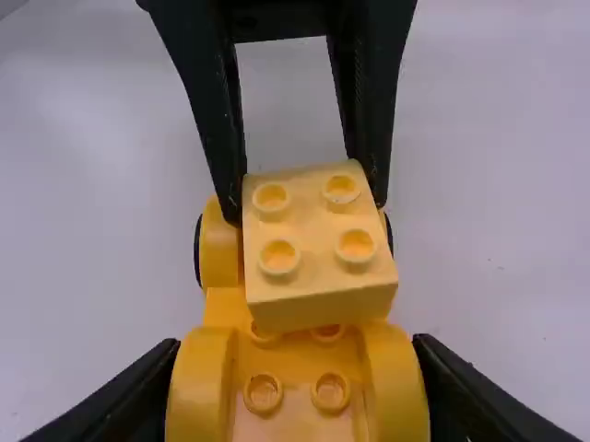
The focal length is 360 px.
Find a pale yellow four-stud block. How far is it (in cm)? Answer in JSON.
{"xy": [309, 220], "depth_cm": 8.7}
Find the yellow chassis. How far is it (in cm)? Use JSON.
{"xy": [297, 373], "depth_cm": 8.8}
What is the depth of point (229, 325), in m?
0.097
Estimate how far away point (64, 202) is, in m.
0.159
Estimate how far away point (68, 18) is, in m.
0.294
